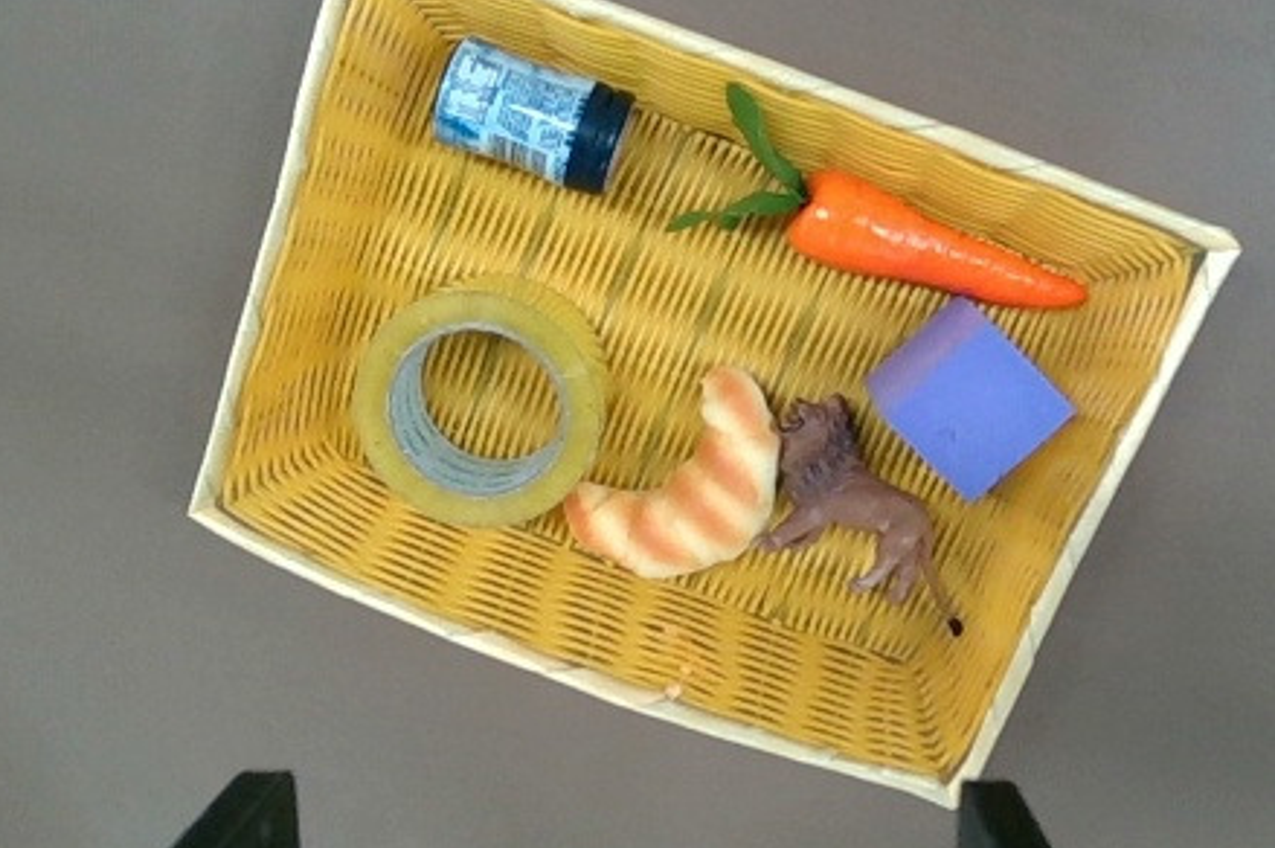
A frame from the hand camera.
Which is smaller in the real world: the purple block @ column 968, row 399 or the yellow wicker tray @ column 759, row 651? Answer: purple block
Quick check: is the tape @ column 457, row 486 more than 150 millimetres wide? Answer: no
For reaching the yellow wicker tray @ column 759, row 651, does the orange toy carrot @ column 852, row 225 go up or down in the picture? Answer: down
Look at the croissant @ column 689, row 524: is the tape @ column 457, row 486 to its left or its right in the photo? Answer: left
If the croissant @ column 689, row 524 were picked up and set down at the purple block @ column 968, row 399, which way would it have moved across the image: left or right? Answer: right
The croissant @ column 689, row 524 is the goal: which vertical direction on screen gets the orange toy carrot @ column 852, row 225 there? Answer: down
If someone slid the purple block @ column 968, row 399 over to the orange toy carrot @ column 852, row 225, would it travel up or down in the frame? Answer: up
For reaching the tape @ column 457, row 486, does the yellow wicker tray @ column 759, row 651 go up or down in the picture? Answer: up
